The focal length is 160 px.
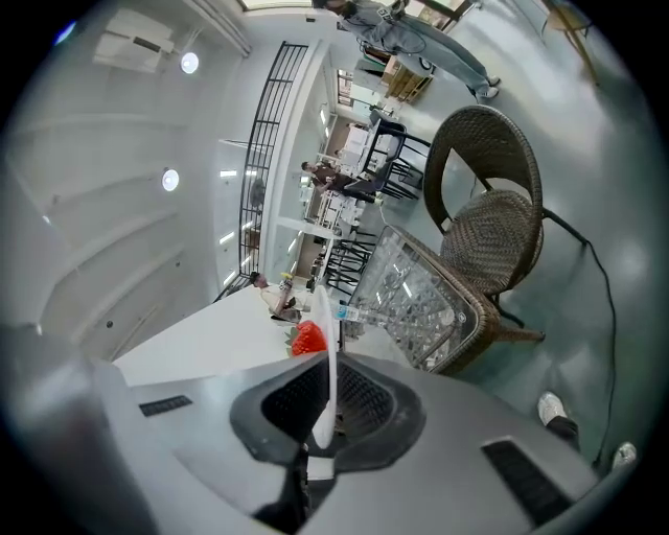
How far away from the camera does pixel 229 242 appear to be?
5.40 metres

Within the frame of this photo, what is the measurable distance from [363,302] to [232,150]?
6.12m

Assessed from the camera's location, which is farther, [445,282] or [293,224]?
[293,224]

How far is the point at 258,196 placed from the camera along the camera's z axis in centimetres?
387.1

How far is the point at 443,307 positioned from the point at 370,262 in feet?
1.55

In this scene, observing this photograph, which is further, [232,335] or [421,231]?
[232,335]

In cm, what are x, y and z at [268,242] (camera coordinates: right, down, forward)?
(-182.4, -75.3, 407.3)

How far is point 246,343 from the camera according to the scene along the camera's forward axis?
179.9 cm

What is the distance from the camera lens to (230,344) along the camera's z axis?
169.0cm

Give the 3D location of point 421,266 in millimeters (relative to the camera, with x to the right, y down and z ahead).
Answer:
(210, -9, 356)

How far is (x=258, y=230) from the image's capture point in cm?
407.8

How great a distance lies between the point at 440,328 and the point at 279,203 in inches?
161.23

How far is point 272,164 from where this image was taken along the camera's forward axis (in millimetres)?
3076

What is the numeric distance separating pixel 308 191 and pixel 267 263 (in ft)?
7.54

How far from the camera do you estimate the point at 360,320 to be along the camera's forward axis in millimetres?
656

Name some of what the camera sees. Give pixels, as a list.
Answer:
- plate (333, 367)
- strawberry (308, 336)

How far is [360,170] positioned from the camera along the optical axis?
145.3 cm

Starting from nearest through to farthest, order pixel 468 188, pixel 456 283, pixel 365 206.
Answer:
1. pixel 456 283
2. pixel 468 188
3. pixel 365 206
